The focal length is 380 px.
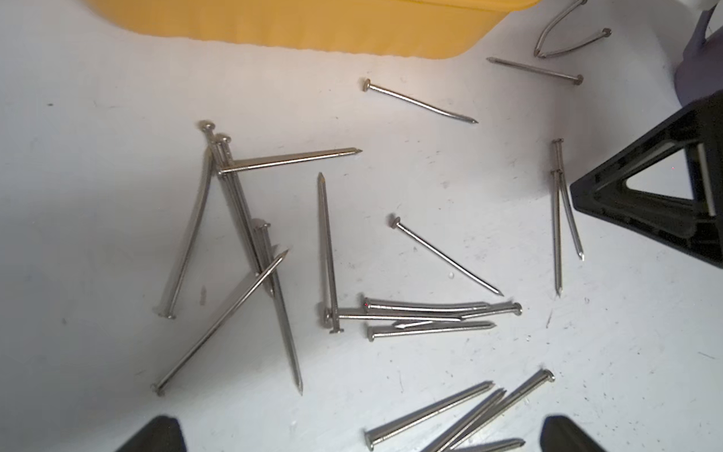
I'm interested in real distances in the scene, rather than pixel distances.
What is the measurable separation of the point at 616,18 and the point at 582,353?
243 mm

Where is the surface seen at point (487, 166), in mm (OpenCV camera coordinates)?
(77, -34, 231)

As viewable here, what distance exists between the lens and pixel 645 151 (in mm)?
170

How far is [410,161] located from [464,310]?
0.268ft

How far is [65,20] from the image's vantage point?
174 mm

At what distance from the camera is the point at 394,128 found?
0.217 meters

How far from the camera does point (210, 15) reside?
6.53 inches

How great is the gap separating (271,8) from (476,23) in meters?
0.101

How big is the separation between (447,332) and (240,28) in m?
0.174

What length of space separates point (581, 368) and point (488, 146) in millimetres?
134

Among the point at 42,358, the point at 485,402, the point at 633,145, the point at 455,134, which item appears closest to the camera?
the point at 42,358

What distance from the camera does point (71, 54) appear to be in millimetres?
173

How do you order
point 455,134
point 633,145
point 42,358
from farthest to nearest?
point 455,134
point 633,145
point 42,358

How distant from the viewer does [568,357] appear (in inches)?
8.83

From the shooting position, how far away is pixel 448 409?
197 millimetres

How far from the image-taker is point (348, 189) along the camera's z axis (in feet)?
0.660

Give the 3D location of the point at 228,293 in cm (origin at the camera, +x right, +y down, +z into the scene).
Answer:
(-5.9, 2.8, 17.5)

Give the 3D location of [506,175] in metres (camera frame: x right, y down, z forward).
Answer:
(0.089, -0.030, 0.235)

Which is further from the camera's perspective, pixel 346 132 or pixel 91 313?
pixel 346 132

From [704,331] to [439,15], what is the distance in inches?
10.56

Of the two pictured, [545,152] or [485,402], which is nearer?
[485,402]

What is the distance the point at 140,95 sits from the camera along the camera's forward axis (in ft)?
0.586
